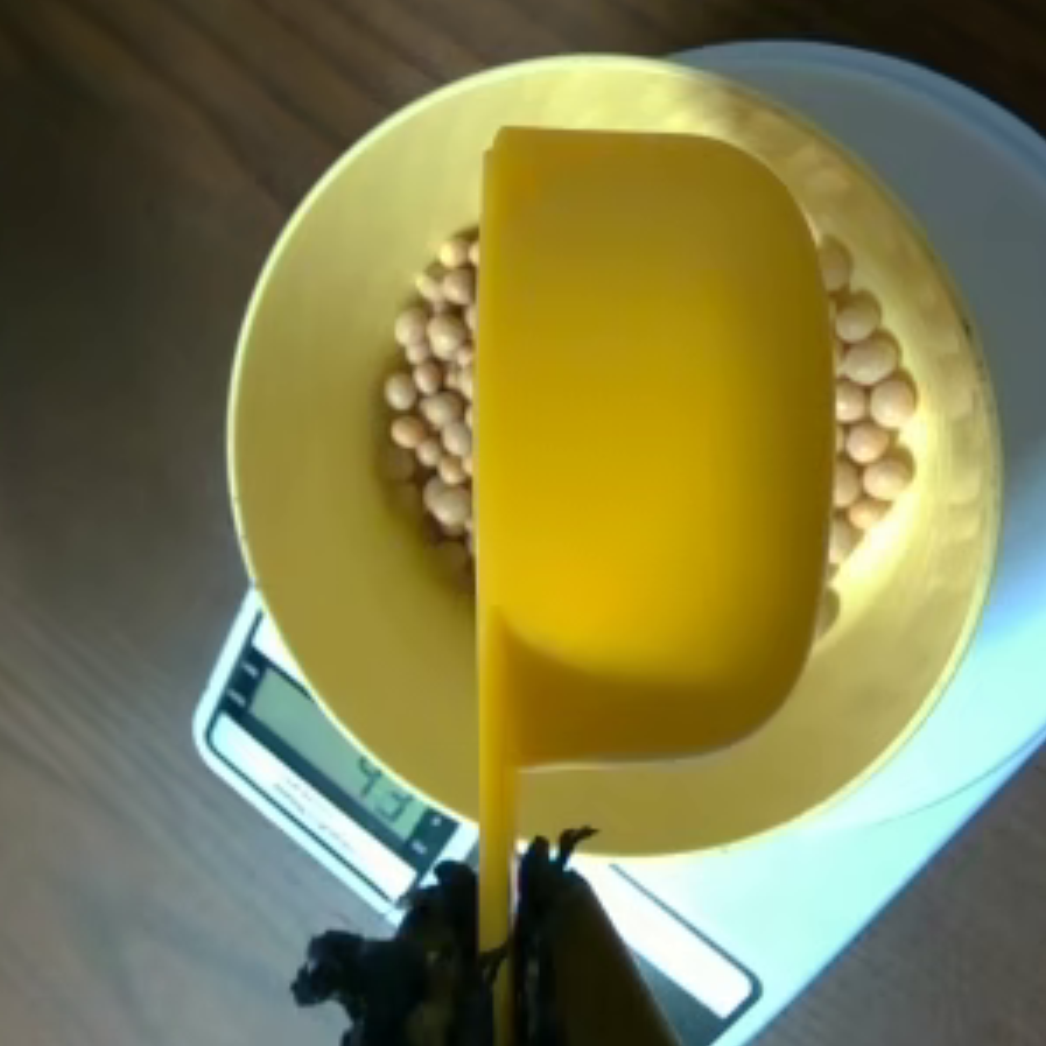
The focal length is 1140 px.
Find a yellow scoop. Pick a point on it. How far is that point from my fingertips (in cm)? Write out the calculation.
Where the fingertips would meet: pixel (466, 974), depth ~ 9.5 cm
Yellow scoop: pixel (655, 425), depth ~ 9.6 cm
Forward = object depth - fingertip depth = 9.6 - 9.5 = 0.1 cm
Right of the fingertips ~ 1.6 cm
Down from the fingertips ~ -4.6 cm
Straight-line distance = sqrt(forward**2 + right**2 + down**2) = sqrt(0.1**2 + 1.6**2 + (-4.6)**2) = 4.9 cm
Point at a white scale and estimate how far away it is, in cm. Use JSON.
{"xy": [739, 914], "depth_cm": 23.8}
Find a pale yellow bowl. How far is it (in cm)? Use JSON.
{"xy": [365, 603], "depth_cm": 20.4}
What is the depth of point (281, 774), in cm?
28.7
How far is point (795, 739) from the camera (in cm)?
17.9
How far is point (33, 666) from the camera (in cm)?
33.6
